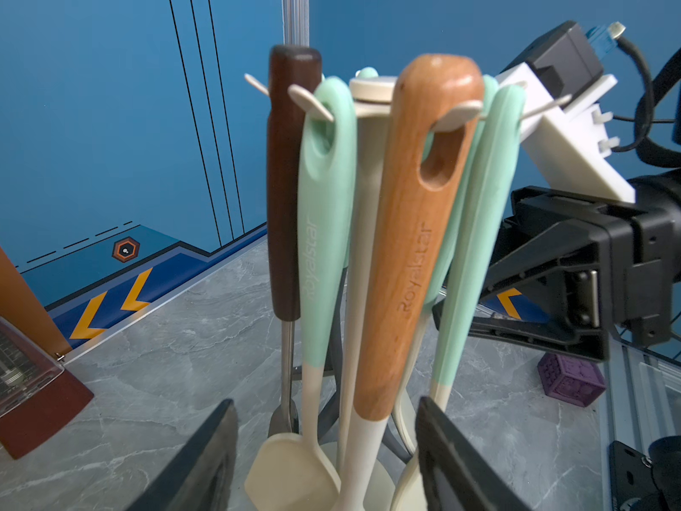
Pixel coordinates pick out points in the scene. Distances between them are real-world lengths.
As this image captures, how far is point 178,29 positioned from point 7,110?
266mm

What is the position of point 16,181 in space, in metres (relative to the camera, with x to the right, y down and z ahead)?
(-0.435, -0.093, 0.362)

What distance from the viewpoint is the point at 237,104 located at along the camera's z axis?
0.600 m

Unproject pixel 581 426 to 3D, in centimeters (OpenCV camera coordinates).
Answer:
(35.0, 23.2, 43.5)

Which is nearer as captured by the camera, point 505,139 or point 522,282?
point 505,139

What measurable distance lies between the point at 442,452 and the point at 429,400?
1.9cm

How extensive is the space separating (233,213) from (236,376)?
1.244 feet

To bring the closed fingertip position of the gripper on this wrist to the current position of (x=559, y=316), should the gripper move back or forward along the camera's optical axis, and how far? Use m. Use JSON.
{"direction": "forward", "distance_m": 0.061}

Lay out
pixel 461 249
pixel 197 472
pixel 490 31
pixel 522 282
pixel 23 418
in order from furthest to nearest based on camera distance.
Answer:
1. pixel 490 31
2. pixel 23 418
3. pixel 522 282
4. pixel 461 249
5. pixel 197 472

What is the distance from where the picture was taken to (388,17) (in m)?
0.535

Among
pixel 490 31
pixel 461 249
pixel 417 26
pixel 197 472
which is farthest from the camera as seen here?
pixel 417 26

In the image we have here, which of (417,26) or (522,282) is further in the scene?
(417,26)

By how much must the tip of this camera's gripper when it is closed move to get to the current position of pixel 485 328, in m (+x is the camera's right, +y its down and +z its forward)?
(0.085, -0.011, 0.069)

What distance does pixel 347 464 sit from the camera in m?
0.153

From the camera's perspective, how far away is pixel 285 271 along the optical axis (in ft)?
0.452

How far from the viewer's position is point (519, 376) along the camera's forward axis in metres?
0.492

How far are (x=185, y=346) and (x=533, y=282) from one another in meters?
0.515

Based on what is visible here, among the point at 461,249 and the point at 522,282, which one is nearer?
the point at 461,249

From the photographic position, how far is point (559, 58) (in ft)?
0.458

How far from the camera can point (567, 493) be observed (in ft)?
1.213

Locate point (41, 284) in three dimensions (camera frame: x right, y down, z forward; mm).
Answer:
(-464, 42, 422)

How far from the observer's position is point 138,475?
1.130 feet

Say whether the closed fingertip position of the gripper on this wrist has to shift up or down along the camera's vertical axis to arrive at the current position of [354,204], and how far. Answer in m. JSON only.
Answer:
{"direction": "up", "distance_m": 0.066}

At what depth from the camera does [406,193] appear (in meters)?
0.078

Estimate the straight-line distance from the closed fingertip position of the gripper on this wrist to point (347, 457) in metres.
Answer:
0.074

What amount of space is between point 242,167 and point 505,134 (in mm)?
670

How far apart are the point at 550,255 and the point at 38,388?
549 mm
